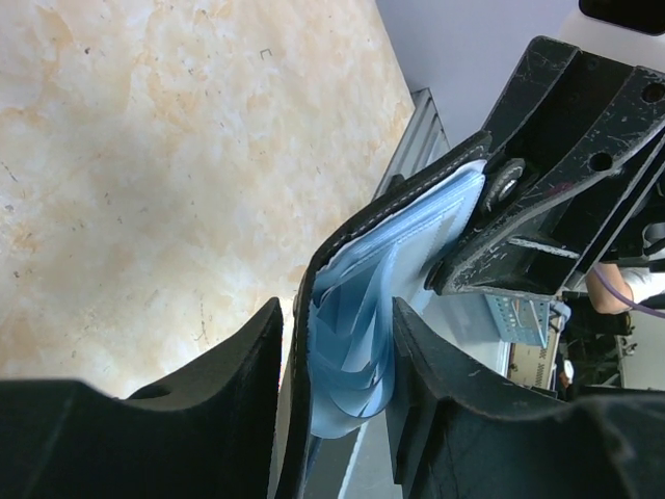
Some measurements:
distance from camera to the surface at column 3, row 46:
21.6 centimetres
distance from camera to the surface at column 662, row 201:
25.2 centimetres
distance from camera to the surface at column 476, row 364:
9.7 centimetres
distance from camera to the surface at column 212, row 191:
31.9 centimetres
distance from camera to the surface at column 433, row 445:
7.3 centimetres
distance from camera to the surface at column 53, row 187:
22.9 centimetres
